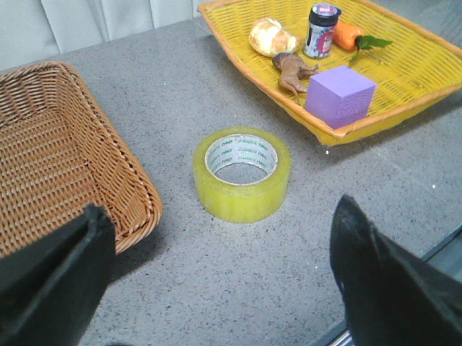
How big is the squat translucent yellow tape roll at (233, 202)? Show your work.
Actual span ≈ 11.6 cm
Edge pixels: (242, 127), (242, 222)
Span in the image = 222 - 127 = 95 px
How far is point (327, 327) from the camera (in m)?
0.314
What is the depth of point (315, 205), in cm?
40.8
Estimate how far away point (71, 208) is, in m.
0.392
